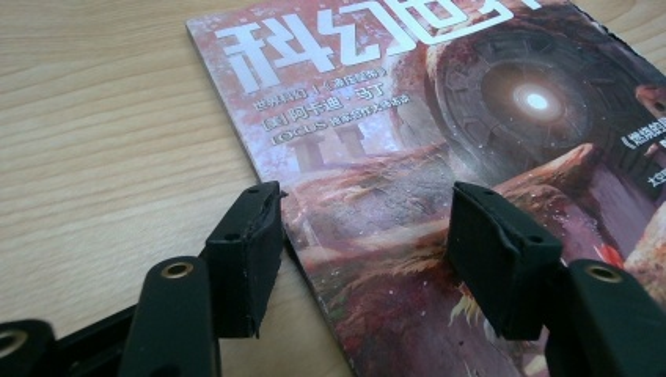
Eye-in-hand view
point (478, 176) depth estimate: 11.7 cm
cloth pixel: Cloth not visible
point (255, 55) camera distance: 14.6 cm
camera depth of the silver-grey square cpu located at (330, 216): Not visible
